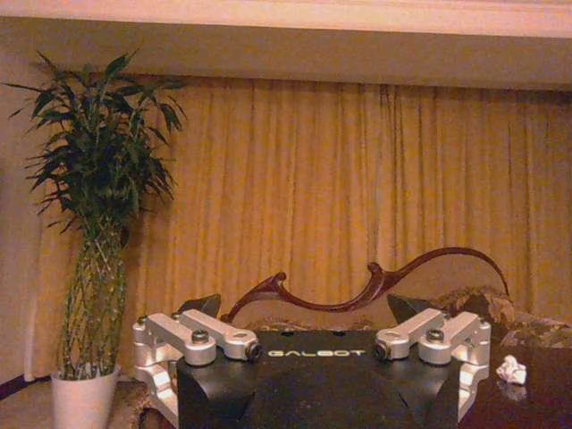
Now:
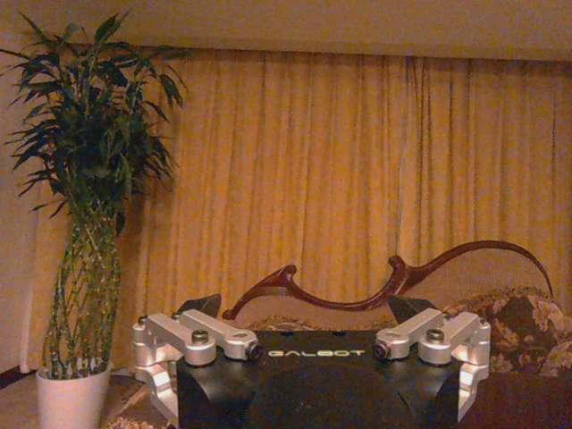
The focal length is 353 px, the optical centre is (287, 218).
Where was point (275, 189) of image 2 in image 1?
[265, 204]
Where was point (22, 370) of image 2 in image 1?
[26, 379]
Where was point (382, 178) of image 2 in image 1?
[360, 193]
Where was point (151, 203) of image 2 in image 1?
[151, 218]
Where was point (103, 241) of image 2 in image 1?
[111, 254]
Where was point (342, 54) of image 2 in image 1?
[323, 82]
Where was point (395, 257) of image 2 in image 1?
[373, 264]
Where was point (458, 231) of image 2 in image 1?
[428, 240]
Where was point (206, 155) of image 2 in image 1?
[200, 173]
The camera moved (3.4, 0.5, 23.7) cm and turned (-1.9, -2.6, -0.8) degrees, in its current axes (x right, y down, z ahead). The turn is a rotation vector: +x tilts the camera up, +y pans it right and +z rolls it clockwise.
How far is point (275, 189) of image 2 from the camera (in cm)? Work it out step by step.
Match in image 1: (265, 204)
Lens distortion: small
Corrected for the turn = (265, 204) rotated by (1.9, 2.6, 0.8) degrees = (281, 192)
Parallax in x = 281 − 275 = 6 px, too small to triangulate
Estimated depth ≈ 241.7 cm
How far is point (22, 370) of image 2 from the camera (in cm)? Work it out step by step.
Match in image 1: (26, 379)
Lens distortion: small
Corrected for the turn = (26, 379) rotated by (1.9, 2.6, 0.8) degrees = (51, 357)
Parallax in x = 51 − 22 = 29 px
Pixels from centre = 51 − 287 = -236 px
Depth = (focal length × move right − pixels from centre × move ahead) / parallax = (353 × 3.4 − (-236) × 23.7) / 29 = (1200.2 − (-5593.2)) / 29 = 6793.4 / 29 = 234.3 cm
